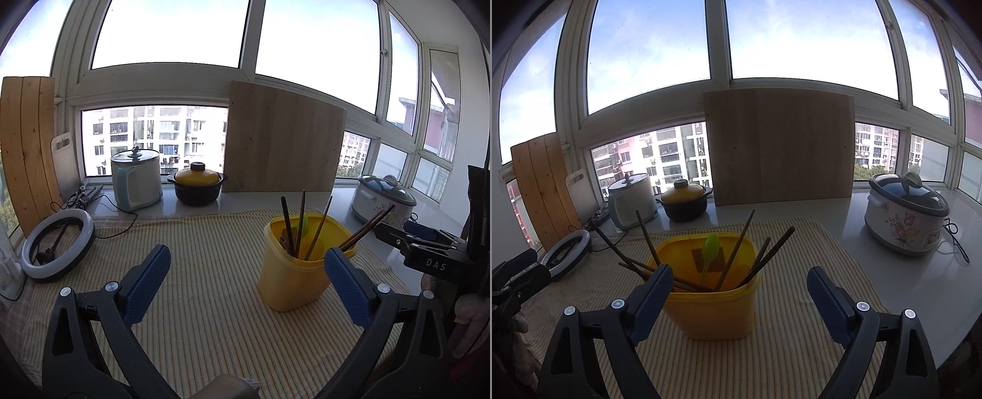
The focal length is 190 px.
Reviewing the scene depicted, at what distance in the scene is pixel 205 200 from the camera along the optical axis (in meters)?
0.590

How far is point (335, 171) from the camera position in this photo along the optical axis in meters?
0.847

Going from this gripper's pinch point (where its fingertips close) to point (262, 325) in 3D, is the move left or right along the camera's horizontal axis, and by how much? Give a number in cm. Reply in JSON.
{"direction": "right", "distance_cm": 2.8}

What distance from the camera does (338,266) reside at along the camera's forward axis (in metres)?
0.085

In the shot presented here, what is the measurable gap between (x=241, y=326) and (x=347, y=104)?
3.495 feet

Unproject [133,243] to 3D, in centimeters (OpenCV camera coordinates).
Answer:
(-26.1, 11.4, 37.7)

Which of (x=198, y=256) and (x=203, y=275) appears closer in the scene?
(x=203, y=275)

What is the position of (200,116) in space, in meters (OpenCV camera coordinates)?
(-0.171, -0.298, 0.670)

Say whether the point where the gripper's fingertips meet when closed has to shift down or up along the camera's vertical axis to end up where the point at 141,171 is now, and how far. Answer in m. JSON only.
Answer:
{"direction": "up", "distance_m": 0.098}

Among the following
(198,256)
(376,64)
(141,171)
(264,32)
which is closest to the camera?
(198,256)

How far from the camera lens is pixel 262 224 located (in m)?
0.534

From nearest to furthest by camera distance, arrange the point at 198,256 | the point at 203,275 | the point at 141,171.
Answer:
the point at 203,275 → the point at 198,256 → the point at 141,171

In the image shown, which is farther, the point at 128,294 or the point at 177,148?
the point at 177,148

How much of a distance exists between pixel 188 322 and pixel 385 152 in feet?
5.051

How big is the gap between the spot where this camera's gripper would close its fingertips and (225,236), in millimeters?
343

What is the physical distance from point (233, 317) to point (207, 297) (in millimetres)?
60

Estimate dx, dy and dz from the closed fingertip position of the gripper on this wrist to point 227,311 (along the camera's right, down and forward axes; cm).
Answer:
(-3.0, 16.3, 14.4)

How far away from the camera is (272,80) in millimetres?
668

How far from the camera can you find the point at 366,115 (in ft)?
2.937

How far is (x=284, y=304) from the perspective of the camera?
268mm

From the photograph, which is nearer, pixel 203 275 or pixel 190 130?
pixel 203 275

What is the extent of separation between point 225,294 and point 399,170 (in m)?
1.823

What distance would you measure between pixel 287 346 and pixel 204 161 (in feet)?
2.266

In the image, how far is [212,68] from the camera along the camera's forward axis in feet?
1.793

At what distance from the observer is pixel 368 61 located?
2.495 feet

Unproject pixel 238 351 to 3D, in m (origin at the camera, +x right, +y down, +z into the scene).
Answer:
(-0.011, 0.232, 0.207)

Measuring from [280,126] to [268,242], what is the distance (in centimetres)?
54.0
